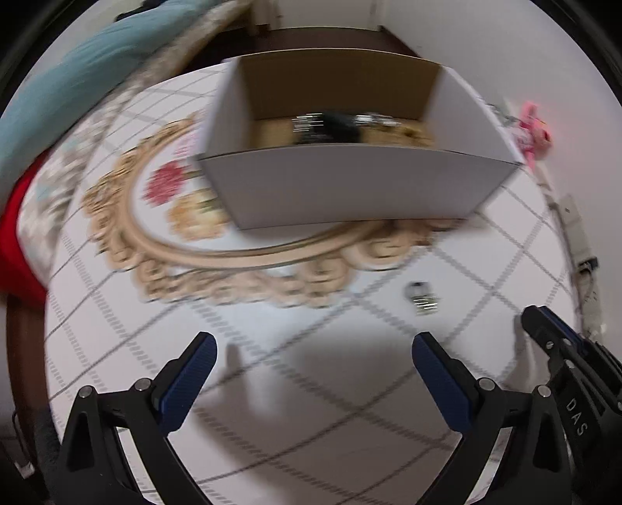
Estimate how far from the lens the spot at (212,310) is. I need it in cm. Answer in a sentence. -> Looking through the camera, the spot at (212,310) is about 13.5 centimeters away.
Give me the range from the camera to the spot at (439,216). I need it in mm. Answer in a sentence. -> In camera coordinates, the spot at (439,216) has a depth of 150 millimeters.
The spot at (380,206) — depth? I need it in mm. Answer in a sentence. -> The estimated depth of the spot at (380,206) from the camera is 137 millimeters.
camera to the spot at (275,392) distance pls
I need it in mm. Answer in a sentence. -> The distance from the camera to the spot at (275,392) is 120 millimeters.
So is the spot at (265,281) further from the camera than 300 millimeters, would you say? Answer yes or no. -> No
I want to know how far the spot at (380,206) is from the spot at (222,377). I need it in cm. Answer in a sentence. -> The segment joining the spot at (380,206) and the spot at (222,377) has a length of 13.9 centimeters.
